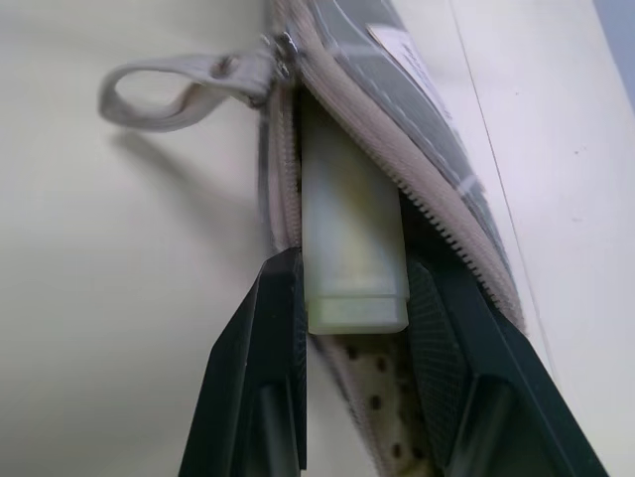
[request] If I'm looking through this camera, how far away is the spot at pixel (x=316, y=317)? Use inches. Roughly is fine. Just the number.
[reply] 3
[request] In this picture, how far from the camera is the highlighter at (x=349, y=247)? Use inches. Roughly is fine. Just the number.
[reply] 3
[request] Which is more close to camera, the spot at pixel (x=532, y=229) or the spot at pixel (x=261, y=78)?
[reply] spot at pixel (x=261, y=78)
